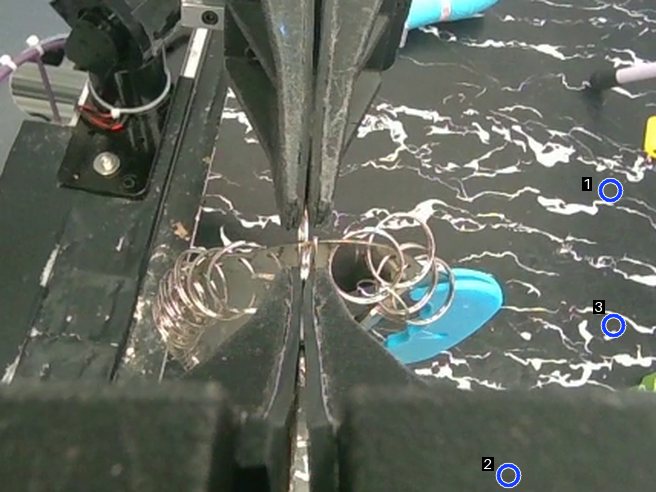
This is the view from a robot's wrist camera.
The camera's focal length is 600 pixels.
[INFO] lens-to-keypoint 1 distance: 52.6 centimeters
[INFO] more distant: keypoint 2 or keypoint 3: keypoint 3
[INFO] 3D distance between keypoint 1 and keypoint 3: 12.5 centimeters
